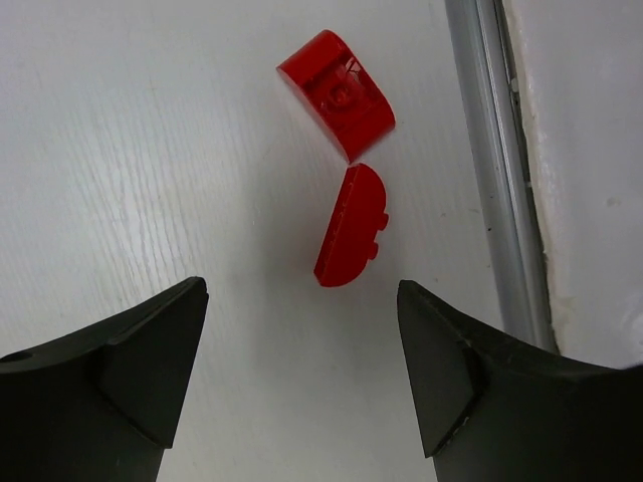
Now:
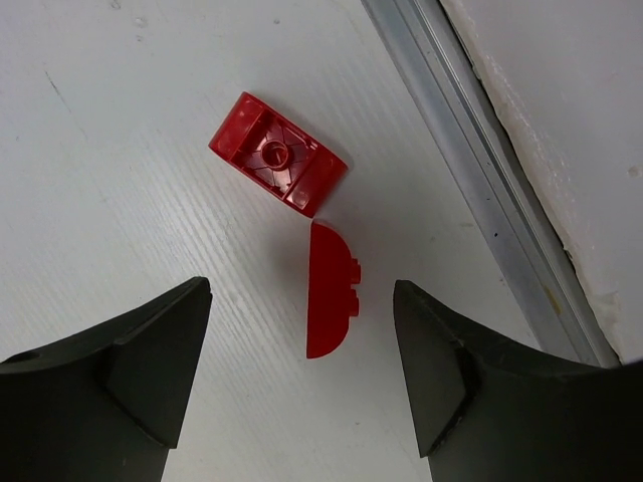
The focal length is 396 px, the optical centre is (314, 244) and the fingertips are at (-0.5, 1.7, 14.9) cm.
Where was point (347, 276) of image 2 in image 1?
[376, 222]
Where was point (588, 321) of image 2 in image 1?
[545, 319]
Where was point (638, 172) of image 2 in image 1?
[614, 202]
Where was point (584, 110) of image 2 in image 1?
[588, 142]
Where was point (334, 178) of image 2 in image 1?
[382, 133]
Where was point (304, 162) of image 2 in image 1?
[364, 109]
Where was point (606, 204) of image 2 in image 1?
[584, 223]
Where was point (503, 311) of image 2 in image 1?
[483, 294]
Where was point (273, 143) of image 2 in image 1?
[341, 83]
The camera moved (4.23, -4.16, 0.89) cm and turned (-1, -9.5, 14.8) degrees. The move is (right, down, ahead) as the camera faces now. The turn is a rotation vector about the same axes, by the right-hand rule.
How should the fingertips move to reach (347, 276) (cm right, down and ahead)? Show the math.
Match in image 1: (376, 222)
Lens distortion: small
Without the rotation = (376, 222) rotated by (1, 9.5, -14.8) degrees = (436, 190)
Shift in x = 436 − 347 = 89 px
Pixels from centre = 436 − 314 = 122 px
Depth = (focal length × move right − pixels from centre × move ahead) / shift = (396 × 4.23 − 122 × 0.89) / 89 = (1675.08 − 108.58) / 89 = 1566.5 / 89 = 17.6 cm
Right of the camera = (x − centre x) × depth / focal length = (347 − 314) × 17.6 / 396 = 1.5 cm
Down from the camera = (y − centre y) × depth / focal length = (276 − 244) × 17.6 / 396 = 1.4 cm
From the fingertips = (right, down, depth) − fingertips = (1.5, 1.4, 17.6) − (-0.5, 1.7, 14.9) = (2.0, -0.3, 2.7) cm
If I closed now, would that point be between the fingertips? no
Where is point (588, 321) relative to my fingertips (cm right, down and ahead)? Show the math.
Match in image 1: (545, 319)
Lens distortion: small
Without the rotation = (545, 319) rotated by (1, 9.5, -14.8) degrees = (655, 243)
Shift in y = 243 − 321 = -78 px
Pixels from centre = 243 − 244 = -1 px
Depth = (focal length × move down − pixels from centre × move ahead) / shift = (396 × (-4.16) − (-1) × 0.89) / (-78) = (-1647.36 − (-0.89)) / (-78) = -1646.47 / (-78) = 21.1 cm
Right of the camera ≈ 14.8 cm
Down from the camera ≈ 4.2 cm
From the fingertips = (right, down, depth) − fingertips = (14.8, 4.2, 21.1) − (-0.5, 1.7, 14.9) = (15.3, 2.5, 6.2) cm
If I closed now, would that point be between the fingertips? no
